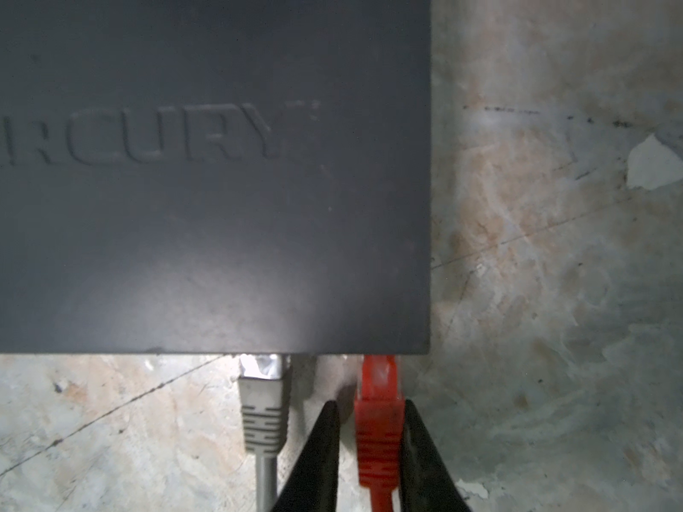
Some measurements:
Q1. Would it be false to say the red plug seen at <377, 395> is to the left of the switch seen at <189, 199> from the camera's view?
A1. yes

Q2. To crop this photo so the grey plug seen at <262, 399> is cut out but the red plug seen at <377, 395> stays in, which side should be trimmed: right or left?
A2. left

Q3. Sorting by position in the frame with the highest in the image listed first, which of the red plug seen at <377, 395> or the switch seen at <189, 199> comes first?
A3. the switch

